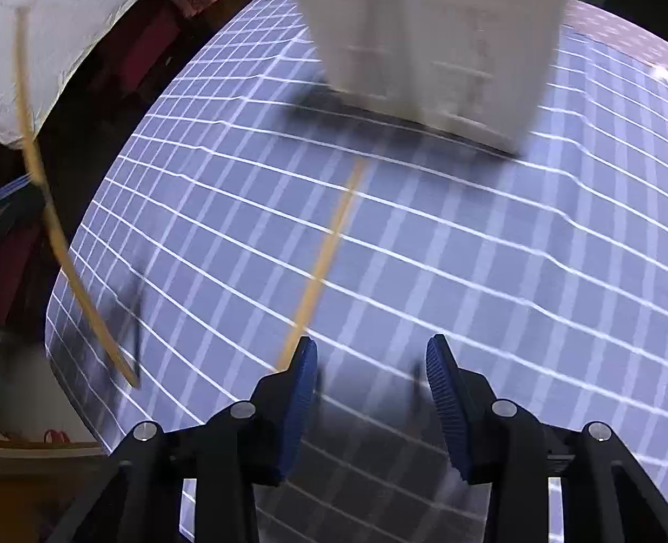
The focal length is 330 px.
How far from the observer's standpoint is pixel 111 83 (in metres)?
0.90

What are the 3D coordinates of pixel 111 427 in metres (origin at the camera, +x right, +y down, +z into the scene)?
(-0.180, 0.122, 0.199)

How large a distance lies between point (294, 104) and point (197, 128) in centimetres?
9.5

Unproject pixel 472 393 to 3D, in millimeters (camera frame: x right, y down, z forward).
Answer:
(40, 36, 86)

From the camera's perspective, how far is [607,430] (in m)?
0.06

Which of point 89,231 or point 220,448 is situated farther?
point 89,231

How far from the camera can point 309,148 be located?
21.2 cm

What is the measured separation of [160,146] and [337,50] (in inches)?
7.82

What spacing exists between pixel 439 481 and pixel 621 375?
11.1 cm

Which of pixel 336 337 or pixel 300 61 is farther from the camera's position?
pixel 300 61

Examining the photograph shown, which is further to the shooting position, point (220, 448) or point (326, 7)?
point (326, 7)

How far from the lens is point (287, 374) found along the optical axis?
10.1cm

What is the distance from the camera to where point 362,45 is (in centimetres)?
14.8

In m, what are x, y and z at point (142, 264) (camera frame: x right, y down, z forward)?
(-0.150, -0.005, 0.229)

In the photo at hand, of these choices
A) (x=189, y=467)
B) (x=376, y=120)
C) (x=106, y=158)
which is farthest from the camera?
(x=106, y=158)

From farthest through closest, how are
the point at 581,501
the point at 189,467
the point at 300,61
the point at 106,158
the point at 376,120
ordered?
the point at 106,158 → the point at 300,61 → the point at 376,120 → the point at 189,467 → the point at 581,501

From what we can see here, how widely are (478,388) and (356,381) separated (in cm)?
8.1

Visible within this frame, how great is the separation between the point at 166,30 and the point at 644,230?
5.017 ft

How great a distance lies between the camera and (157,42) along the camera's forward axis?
0.95 metres

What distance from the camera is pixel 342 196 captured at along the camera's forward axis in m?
0.19

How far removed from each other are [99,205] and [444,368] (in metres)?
0.35

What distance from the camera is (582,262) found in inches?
5.59

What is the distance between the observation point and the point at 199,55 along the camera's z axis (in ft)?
1.03
